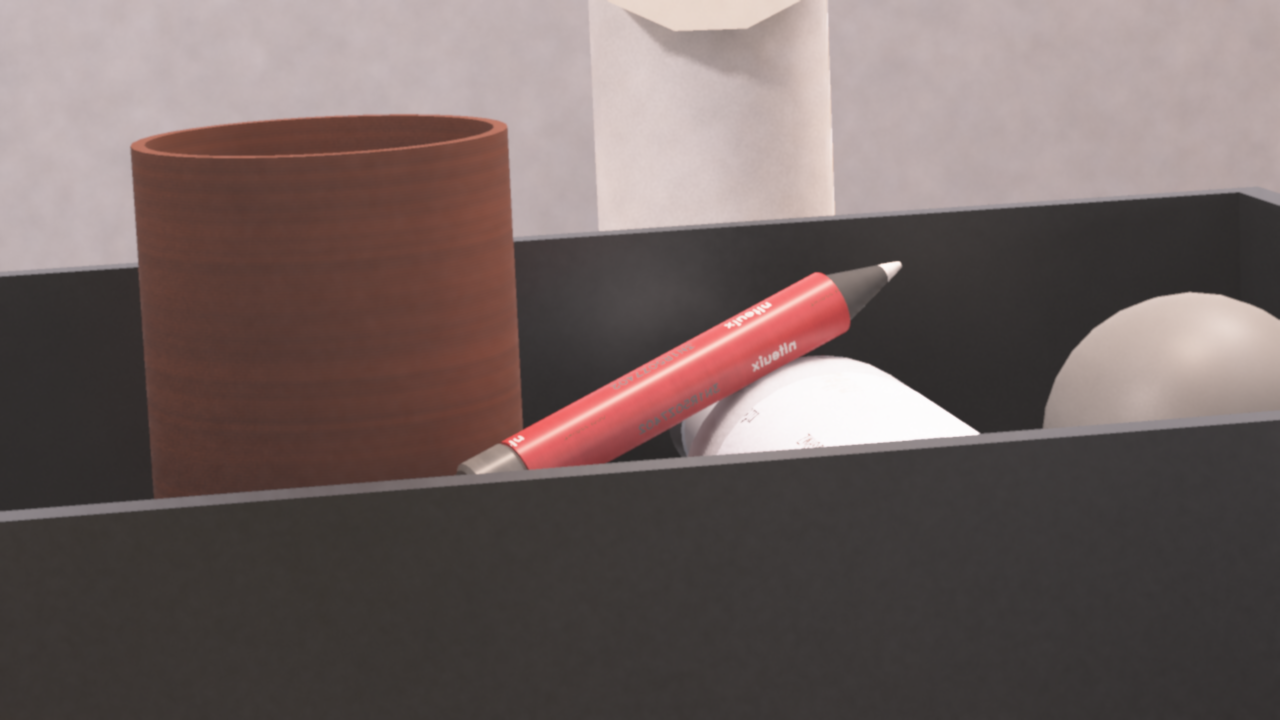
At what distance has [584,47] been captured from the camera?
398.2cm

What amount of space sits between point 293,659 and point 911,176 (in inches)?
138.57

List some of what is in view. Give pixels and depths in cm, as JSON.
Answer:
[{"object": "marker", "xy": [689, 376], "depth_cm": 75.5}]

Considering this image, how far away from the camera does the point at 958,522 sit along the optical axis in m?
0.61

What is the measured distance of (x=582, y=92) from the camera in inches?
157.06

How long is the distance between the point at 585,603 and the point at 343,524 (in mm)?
43

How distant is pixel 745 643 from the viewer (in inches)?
24.01

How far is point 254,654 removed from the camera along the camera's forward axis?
0.59 meters

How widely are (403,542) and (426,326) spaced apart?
0.16 metres

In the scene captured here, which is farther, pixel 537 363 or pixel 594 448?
pixel 537 363

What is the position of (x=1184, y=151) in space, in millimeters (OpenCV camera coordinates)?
(633, -242, 4153)

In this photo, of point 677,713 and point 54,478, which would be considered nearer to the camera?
point 677,713

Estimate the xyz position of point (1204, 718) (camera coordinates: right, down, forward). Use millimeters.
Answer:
(99, 63, 627)

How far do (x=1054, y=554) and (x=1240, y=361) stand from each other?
169mm

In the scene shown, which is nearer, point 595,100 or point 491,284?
point 491,284

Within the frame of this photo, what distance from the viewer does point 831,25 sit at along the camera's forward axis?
13.249ft

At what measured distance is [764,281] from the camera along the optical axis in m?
0.90

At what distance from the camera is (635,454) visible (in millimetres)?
903
